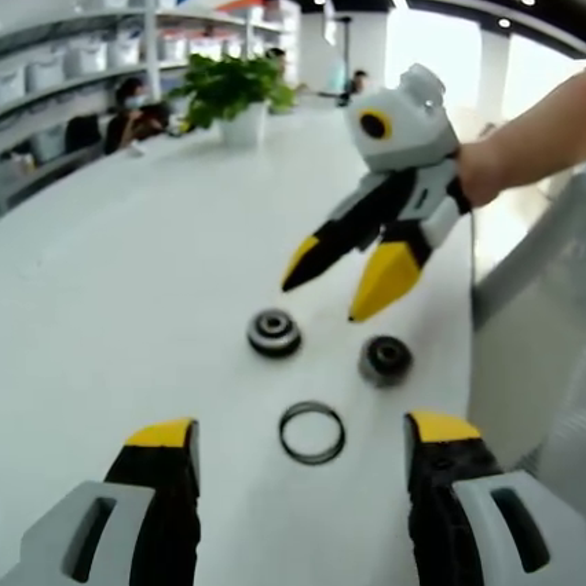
- the small metal wheel at x=274, y=332 breadth: 4.0 cm
- the small metal wheel at x=274, y=332 depth from viewpoint: 22.5 cm
